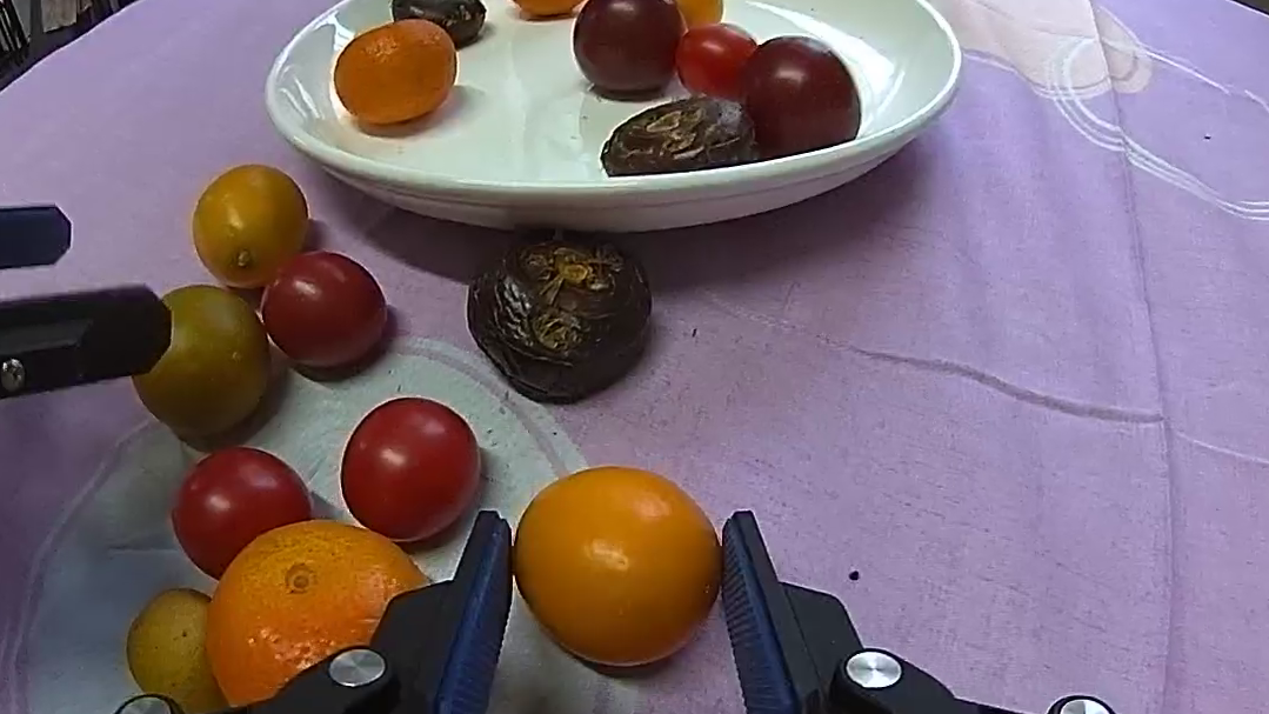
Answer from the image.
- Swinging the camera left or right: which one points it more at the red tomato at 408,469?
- left
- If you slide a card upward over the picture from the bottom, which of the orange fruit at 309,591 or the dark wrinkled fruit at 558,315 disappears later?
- the dark wrinkled fruit
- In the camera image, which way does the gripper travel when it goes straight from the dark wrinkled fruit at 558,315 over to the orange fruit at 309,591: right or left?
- left
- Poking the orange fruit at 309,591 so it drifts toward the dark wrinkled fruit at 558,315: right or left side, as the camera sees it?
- left
